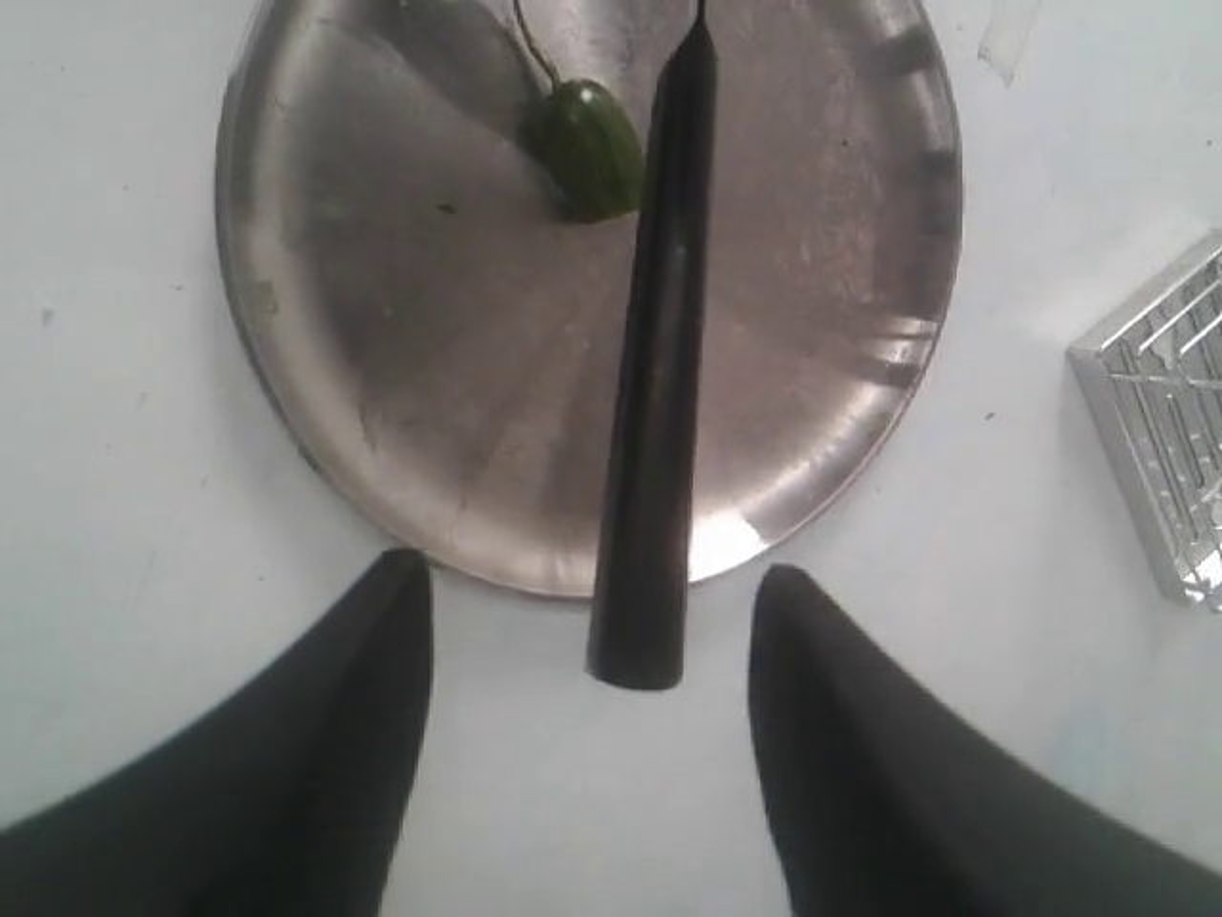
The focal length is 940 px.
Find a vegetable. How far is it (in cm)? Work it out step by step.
Pixel: (583, 142)
Opposite edges: (526, 133), (606, 88)
Apparent span = √((606 − 526)² + (133 − 88)²) = 92 px
Physical span ≈ 3.1 cm
Distance = focal length × physical span ÷ apparent span = 940 × 3.1 ÷ 92 = 31.7 cm
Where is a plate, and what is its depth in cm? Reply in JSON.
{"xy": [430, 323], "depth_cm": 31.2}
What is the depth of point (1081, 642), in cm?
42.8
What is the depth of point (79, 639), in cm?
28.9
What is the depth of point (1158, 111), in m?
0.407
